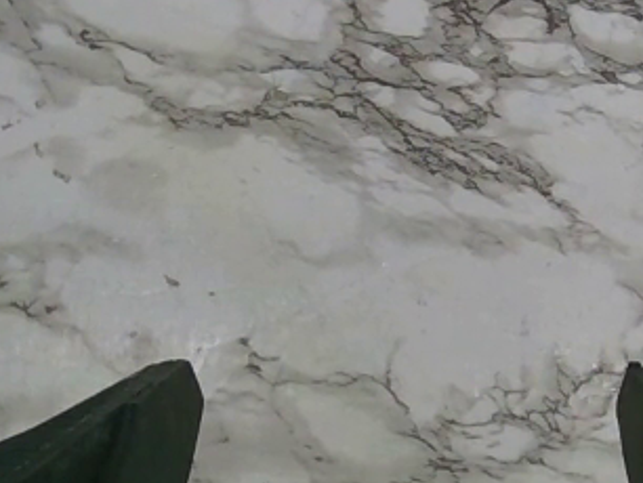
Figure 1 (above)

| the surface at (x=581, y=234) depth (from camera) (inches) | 13 |
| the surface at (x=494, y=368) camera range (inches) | 12 |
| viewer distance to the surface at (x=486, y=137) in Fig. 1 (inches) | 13 |
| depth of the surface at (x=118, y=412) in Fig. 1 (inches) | 5 |
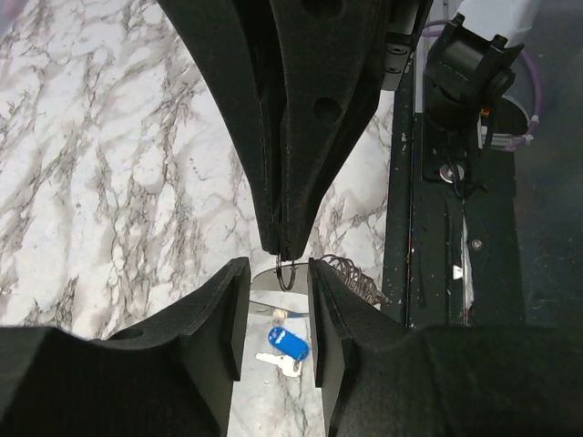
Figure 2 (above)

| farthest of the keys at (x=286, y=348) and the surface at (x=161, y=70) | surface at (x=161, y=70) |
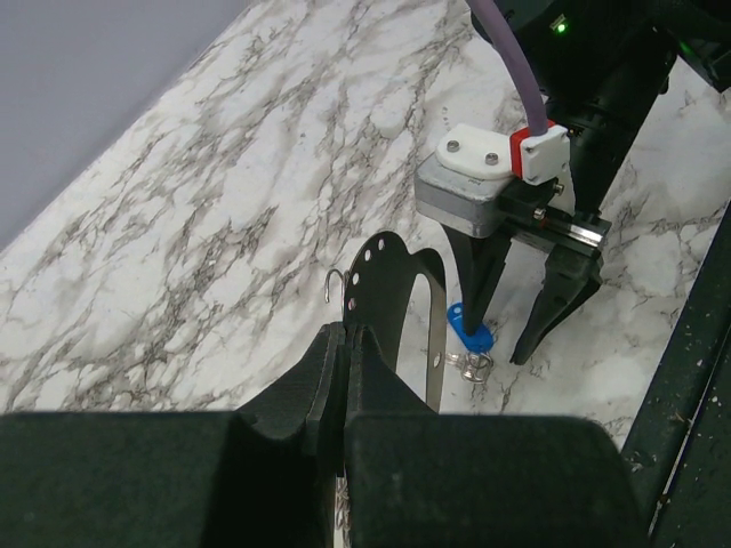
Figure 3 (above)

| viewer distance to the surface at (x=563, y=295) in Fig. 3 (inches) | 10 |
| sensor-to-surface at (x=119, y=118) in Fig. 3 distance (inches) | 25 |
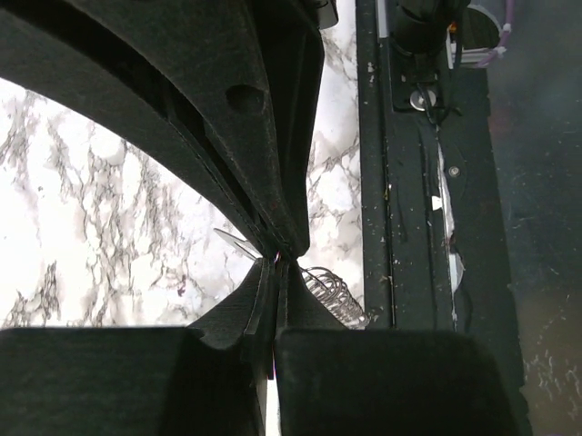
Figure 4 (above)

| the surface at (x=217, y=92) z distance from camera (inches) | 3 |
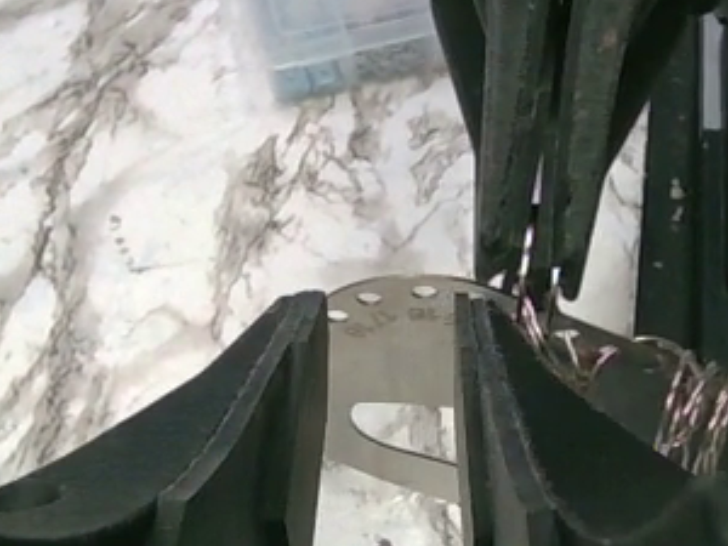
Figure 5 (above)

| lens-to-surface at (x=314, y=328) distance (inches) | 5 |
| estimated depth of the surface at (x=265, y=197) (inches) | 20 |
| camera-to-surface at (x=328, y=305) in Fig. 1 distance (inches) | 12 |
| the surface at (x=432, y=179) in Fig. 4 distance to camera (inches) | 16 |
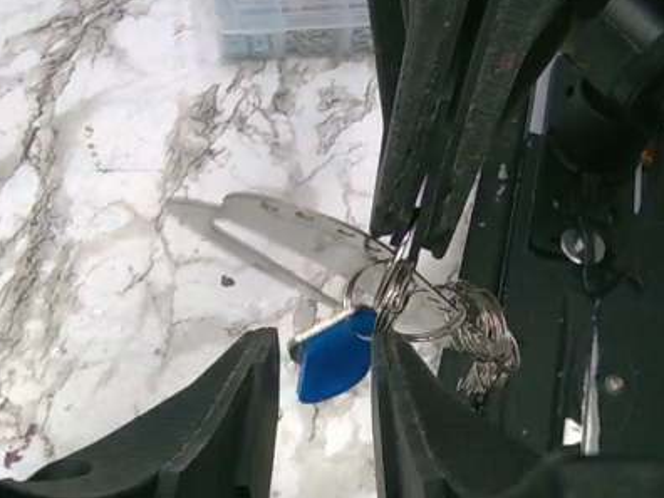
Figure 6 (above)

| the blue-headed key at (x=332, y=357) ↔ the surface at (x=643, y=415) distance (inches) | 12 |
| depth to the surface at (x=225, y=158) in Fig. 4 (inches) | 4 |
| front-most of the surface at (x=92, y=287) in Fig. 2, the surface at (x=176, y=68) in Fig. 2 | surface at (x=92, y=287) in Fig. 2 |
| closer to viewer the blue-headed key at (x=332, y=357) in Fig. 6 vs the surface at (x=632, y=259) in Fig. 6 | blue-headed key at (x=332, y=357) in Fig. 6 |
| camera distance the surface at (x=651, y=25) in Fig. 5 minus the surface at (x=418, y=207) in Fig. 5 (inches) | -13 |
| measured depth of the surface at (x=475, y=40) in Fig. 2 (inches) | 14 |
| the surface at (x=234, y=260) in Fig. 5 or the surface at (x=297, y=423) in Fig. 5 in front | surface at (x=297, y=423) in Fig. 5 |
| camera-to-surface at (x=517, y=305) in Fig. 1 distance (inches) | 12 |
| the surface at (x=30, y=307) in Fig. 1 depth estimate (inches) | 12 |
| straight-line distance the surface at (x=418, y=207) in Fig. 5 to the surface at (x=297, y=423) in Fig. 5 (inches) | 15 |
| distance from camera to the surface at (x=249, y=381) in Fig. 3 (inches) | 15 |
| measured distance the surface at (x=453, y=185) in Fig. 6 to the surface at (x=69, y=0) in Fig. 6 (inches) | 20 |
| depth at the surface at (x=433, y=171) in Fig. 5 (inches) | 20 |
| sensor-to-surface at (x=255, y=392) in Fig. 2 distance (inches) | 15 |
